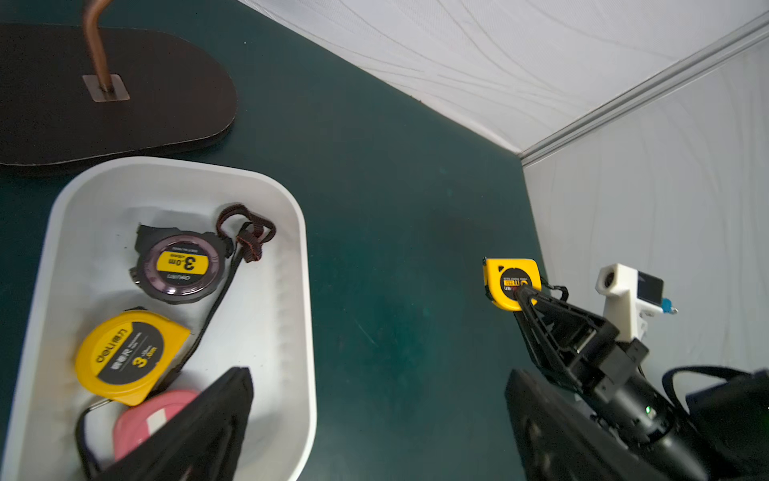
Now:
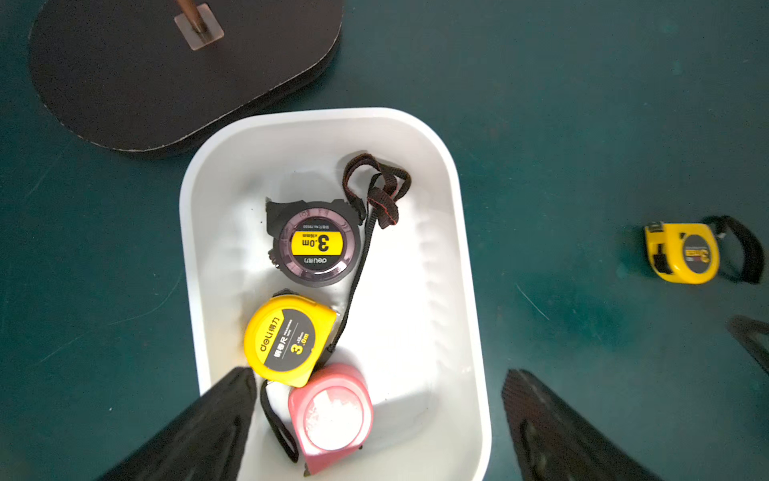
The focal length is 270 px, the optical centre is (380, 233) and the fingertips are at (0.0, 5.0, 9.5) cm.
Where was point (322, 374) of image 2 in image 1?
[163, 392]
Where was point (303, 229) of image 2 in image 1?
[172, 250]
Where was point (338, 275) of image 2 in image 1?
[199, 293]
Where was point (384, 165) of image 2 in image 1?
[255, 216]
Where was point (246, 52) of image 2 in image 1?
[145, 114]
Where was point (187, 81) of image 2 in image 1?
[81, 121]
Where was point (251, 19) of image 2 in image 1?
[157, 95]
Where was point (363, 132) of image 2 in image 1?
[240, 188]
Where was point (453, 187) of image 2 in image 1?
[302, 238]
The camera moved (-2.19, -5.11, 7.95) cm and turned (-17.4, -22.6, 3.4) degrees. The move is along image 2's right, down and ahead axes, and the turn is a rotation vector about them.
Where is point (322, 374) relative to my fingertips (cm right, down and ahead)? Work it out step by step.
Same point in image 1: (163, 392)
Lens distortion: small
Without the rotation = (163, 392) rotated by (17.4, 22.6, -3.4) degrees = (319, 284)
Disparity in y = 284 - 374 = -90 px
Pixels from centre = 284 - 233 = 51 px
Depth = (focal length * move down - pixels from centre * move ahead) / disparity = (270 * (-5.11) - 51 * 7.95) / (-90) = (-1379.7 - 405.45) / (-90) = -1785.15 / (-90) = 19.8 cm
Right of the camera ≈ -4.3 cm
Down from the camera ≈ 9.7 cm
From the fingertips = (right, down, depth) - fingertips = (-4.3, 9.7, 19.8) - (0.0, 5.0, 9.5) = (-4.3, 4.7, 10.3) cm
Would closing now pinch that exact spot? no
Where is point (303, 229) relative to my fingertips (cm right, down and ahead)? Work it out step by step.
Same point in image 1: (172, 250)
Lens distortion: small
Without the rotation = (172, 250) rotated by (17.4, 22.6, -3.4) degrees = (305, 178)
Disparity in y = 178 - 229 = -51 px
Pixels from centre = 178 - 233 = -55 px
Depth = (focal length * move down - pixels from centre * move ahead) / disparity = (270 * (-5.11) - (-55) * 7.95) / (-51) = (-1379.7 - (-437.25)) / (-51) = -942.45 / (-51) = 18.5 cm
Right of the camera = (x - centre x) * depth / focal length = (303 - 380) * 18.5 / 270 = -5.3 cm
Down from the camera = (y - centre y) * depth / focal length = (229 - 233) * 18.5 / 270 = -0.3 cm
From the fingertips = (right, down, depth) - fingertips = (-5.3, -0.3, 18.5) - (0.0, 5.0, 9.5) = (-5.3, -5.3, 9.0) cm
Would closing now pinch that exact spot? no
